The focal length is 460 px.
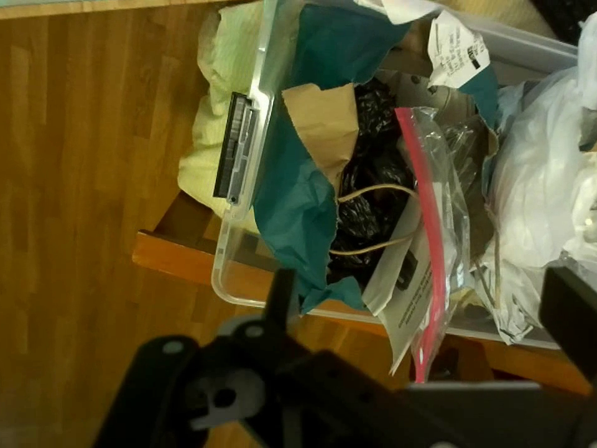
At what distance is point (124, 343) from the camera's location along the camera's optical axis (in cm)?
223.2

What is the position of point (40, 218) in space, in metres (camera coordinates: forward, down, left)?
(1.881, -0.023, 1.005)

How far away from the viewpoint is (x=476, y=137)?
1.605 ft

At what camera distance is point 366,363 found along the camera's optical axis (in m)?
2.093

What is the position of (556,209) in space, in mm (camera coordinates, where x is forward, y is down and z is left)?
(432, -15, -256)

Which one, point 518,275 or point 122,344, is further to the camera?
point 122,344

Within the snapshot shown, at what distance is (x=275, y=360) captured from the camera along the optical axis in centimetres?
10.3

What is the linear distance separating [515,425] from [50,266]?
7.243 ft

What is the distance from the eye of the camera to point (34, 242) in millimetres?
1950

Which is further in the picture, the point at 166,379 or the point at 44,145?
the point at 44,145

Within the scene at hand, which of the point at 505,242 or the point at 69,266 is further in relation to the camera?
the point at 69,266

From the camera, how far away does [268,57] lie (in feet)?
1.558

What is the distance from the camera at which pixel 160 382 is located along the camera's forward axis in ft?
0.322

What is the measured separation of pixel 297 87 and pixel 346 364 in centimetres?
41.3

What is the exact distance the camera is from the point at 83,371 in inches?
92.64

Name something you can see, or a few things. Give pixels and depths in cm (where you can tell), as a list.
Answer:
- torn blue bag (300, 211): 56.3 cm
- plastic bag (431, 206)

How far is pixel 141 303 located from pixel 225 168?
68.60 inches

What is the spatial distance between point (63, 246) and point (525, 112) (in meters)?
1.904
